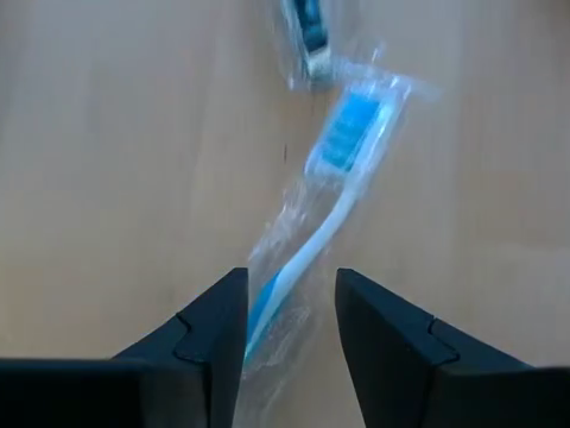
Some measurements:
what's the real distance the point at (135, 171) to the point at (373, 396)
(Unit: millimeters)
I'd say 114 millimeters.
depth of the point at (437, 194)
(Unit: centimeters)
Roughly 13.3 centimeters from the viewpoint.
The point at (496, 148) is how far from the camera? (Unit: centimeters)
13.5 centimeters.
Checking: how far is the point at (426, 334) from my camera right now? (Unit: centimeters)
Approximately 6.9 centimeters.
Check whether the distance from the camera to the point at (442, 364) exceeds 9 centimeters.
no
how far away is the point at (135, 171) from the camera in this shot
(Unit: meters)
About 0.145 meters from the camera.
